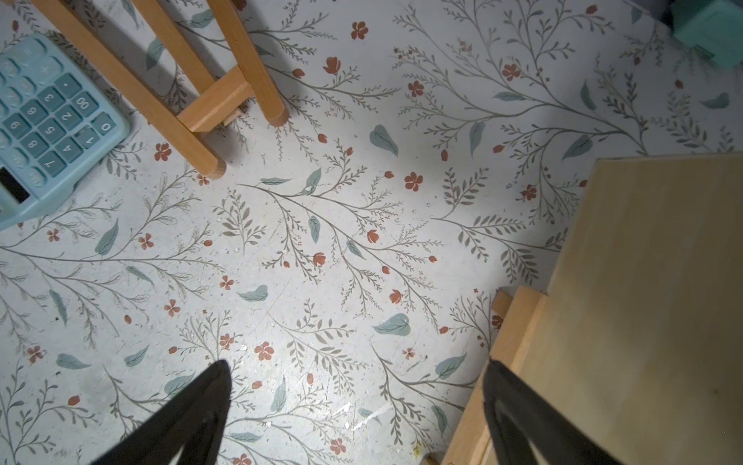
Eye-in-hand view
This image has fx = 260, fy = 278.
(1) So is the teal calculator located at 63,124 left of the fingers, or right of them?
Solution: left
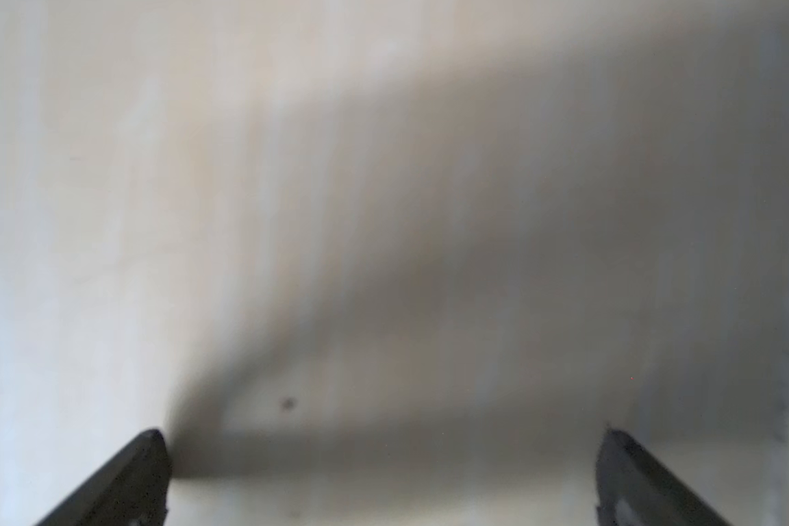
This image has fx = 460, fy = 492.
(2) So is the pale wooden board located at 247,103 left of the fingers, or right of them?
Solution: left
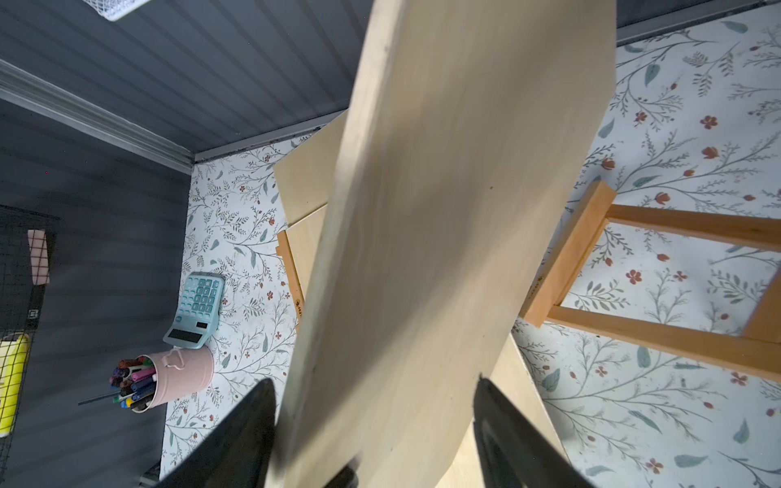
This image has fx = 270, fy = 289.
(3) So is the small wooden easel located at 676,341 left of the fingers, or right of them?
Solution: right
